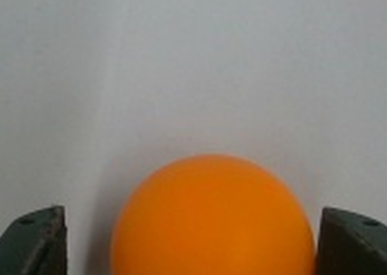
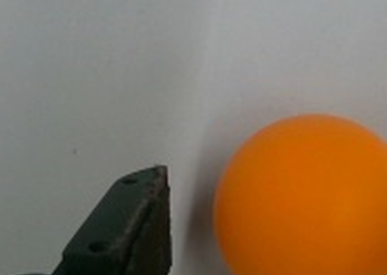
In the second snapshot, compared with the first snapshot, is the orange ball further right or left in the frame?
right

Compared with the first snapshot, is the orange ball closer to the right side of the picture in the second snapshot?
yes

